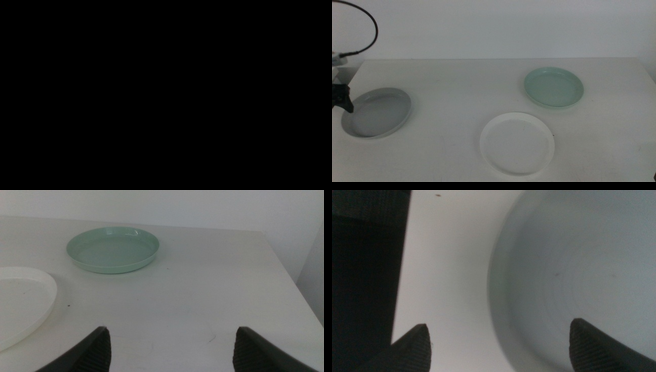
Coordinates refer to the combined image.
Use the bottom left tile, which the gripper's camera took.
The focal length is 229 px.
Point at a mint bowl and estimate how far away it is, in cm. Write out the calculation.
Location: (114, 249)
Edge pixels: (66, 250), (157, 250)
Size in pixels = 157 − 66 = 91 px
Actual size ≈ 17.8 cm
Depth = focal length × actual size / size in pixels = 229 × 17.8 / 91 = 44.8 cm
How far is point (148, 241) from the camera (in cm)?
50.8
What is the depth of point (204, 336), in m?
0.304
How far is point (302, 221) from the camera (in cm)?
58.0
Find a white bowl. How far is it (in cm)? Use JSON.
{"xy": [20, 301], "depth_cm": 34.2}
